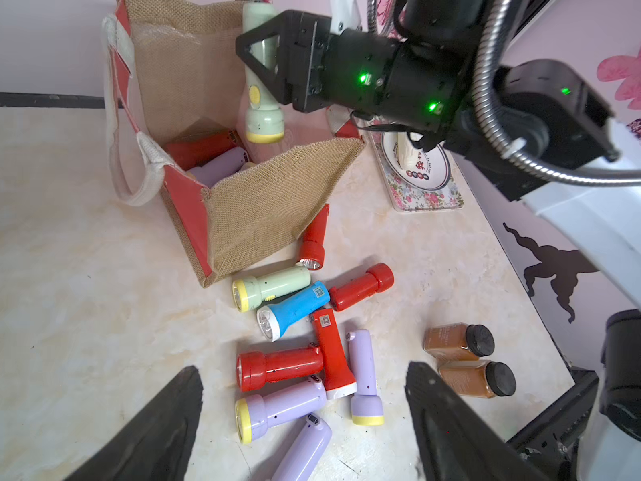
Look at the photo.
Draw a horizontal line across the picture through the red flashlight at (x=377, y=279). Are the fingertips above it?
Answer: no
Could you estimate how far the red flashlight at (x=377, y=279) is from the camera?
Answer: 18.5 inches
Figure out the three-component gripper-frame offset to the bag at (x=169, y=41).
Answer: left: 6.1 inches / up: 5.2 inches / forward: 12.2 inches
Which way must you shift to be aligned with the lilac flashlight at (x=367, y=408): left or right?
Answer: right
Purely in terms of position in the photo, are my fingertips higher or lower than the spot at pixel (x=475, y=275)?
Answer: lower
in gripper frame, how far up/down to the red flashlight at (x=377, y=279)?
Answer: down: 7.7 inches
